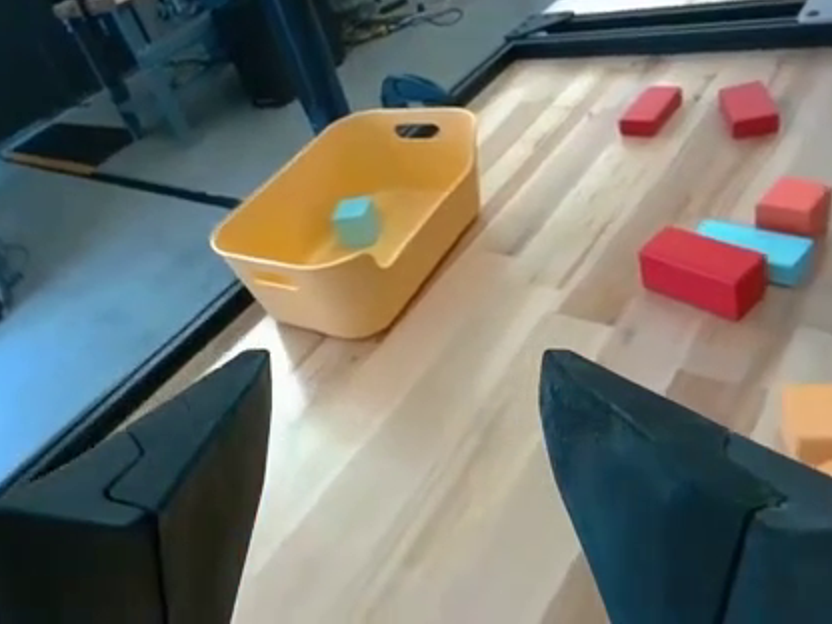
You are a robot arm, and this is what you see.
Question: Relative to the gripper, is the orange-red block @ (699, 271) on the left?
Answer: no

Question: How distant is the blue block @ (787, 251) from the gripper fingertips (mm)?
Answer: About 350mm from the blue block @ (787, 251).

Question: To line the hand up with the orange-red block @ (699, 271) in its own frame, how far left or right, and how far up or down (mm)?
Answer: Move the gripper 182mm right and 69mm down.

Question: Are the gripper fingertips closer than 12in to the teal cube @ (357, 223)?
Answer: no

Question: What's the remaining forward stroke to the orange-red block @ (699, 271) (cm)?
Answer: 24.4cm or so.

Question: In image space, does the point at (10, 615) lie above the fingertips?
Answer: No.

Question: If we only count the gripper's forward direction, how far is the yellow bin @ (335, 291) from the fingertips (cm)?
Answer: The yellow bin @ (335, 291): 29.5cm.

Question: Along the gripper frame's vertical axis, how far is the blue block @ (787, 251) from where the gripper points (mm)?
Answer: Move the gripper 60mm down.

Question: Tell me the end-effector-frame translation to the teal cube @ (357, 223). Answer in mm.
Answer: It's 10mm left, 91mm down and 419mm forward.

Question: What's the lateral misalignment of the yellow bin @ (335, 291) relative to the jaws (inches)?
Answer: Roughly 0.9in left for the yellow bin @ (335, 291).

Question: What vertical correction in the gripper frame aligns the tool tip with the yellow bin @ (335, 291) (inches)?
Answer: The gripper should go 4.0in down.

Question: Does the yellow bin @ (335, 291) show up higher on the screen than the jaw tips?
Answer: Yes.

